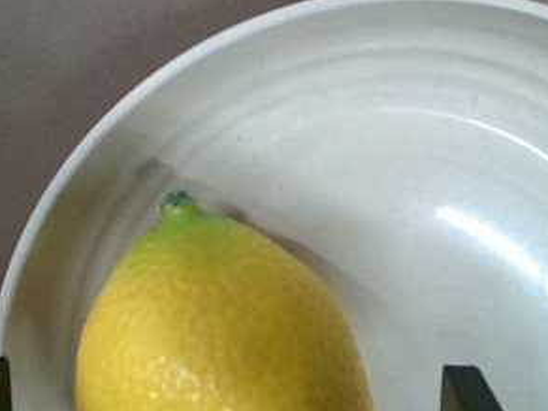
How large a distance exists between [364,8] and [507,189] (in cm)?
6.2

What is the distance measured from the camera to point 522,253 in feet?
0.621

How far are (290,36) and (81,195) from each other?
6.0 cm

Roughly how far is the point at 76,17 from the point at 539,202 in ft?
0.413

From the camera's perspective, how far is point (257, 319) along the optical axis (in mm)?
143

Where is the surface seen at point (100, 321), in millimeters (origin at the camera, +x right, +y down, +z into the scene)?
(-35, 23, 152)

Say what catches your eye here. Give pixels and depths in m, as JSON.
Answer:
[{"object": "yellow lemon", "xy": [232, 408], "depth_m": 0.137}]

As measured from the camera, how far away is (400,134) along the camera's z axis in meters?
0.181

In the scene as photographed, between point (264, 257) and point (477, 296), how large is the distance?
0.066 metres

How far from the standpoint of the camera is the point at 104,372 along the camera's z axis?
146 mm

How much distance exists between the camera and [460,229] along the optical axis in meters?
0.188

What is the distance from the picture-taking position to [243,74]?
16.7 centimetres

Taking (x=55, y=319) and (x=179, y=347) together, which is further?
(x=55, y=319)

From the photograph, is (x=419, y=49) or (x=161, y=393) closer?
(x=161, y=393)

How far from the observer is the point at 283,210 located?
18.5 centimetres

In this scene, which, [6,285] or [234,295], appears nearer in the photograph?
[234,295]

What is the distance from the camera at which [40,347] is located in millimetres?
181

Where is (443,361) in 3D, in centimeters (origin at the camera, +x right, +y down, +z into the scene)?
(4.4, 4.0, 19.5)
